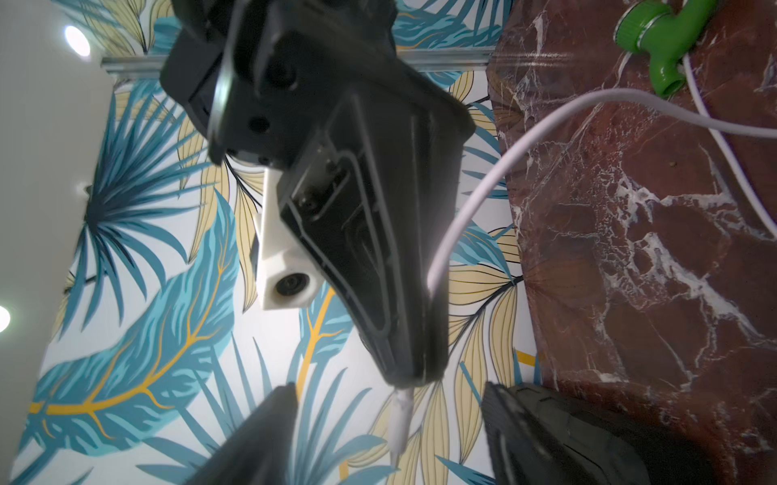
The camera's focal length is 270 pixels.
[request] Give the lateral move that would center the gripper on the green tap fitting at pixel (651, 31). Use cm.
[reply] right 24.9 cm
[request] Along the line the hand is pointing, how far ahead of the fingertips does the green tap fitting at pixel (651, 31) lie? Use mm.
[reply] 250 mm
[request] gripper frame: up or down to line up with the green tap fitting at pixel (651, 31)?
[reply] up
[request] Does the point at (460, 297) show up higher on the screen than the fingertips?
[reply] yes
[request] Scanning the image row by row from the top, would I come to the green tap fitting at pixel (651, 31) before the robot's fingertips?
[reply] yes
